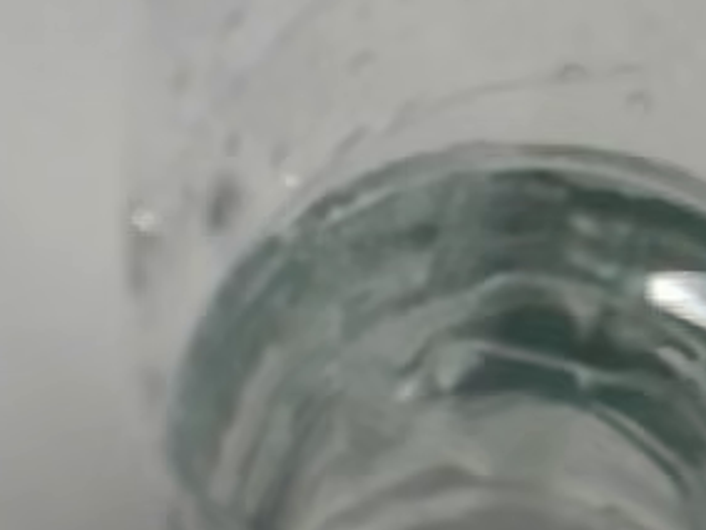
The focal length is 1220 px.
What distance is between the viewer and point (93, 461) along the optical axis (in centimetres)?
19.0

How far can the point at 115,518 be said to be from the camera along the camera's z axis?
0.600 feet

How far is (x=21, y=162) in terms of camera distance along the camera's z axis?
24.6cm

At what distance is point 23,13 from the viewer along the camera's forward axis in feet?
0.95

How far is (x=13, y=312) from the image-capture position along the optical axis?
0.701 feet

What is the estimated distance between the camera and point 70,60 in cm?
27.9

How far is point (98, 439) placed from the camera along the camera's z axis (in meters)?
0.19

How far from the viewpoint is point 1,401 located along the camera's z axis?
197mm

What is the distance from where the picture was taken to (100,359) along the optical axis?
20.8 centimetres
